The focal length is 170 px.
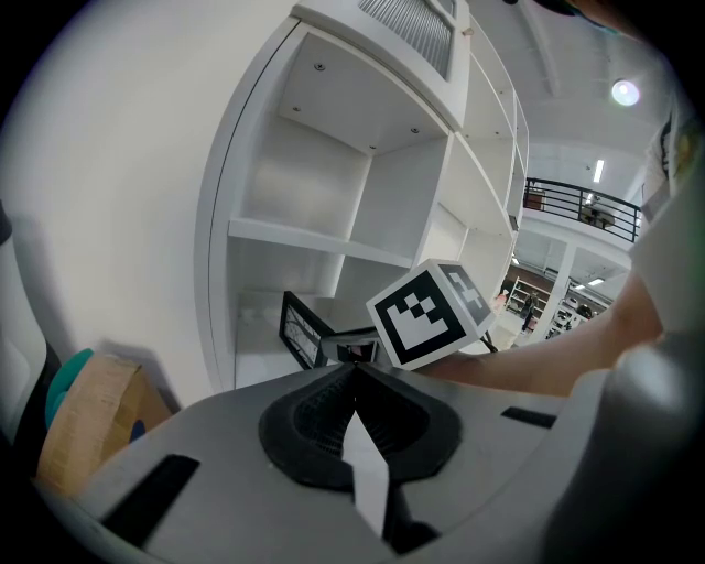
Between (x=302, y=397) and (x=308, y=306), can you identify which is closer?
(x=302, y=397)

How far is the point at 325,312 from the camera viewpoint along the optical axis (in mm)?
491

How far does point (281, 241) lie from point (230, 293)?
11.7 cm

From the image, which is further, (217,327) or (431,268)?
(217,327)

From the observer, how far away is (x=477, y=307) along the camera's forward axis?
4.18 inches

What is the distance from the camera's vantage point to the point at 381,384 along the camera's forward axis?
0.262ft

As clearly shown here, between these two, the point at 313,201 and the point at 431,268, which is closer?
the point at 431,268

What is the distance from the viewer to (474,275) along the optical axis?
0.755 meters

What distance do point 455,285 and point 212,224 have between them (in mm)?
205

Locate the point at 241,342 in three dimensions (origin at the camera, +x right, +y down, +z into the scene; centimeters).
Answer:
(-22.9, 12.3, 29.4)

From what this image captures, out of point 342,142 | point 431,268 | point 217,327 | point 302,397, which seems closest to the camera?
point 302,397

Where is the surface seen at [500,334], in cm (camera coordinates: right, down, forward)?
(114.0, 40.5, 101.1)

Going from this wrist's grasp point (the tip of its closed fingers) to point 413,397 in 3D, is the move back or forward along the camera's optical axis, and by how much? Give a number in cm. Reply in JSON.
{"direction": "back", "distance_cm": 4.6}

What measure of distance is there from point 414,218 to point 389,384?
267mm

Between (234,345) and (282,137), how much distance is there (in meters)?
0.438

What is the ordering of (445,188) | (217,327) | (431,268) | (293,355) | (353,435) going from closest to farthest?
(431,268)
(217,327)
(353,435)
(293,355)
(445,188)

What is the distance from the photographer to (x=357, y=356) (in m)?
0.169

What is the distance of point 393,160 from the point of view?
1.035 feet

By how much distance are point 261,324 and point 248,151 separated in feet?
1.178

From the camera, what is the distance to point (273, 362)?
0.282m

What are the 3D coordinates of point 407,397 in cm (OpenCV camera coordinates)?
(2.4, 5.2, 6.4)

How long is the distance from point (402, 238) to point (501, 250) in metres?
0.726

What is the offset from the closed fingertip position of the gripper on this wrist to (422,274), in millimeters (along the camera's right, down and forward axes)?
(41, -59, 3)

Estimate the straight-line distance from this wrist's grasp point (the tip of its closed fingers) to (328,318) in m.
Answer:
0.396

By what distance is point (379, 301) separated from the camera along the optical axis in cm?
13.3

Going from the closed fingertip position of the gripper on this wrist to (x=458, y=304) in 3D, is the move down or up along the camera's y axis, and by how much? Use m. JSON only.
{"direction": "up", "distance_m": 0.039}

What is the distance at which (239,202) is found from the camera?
0.531ft
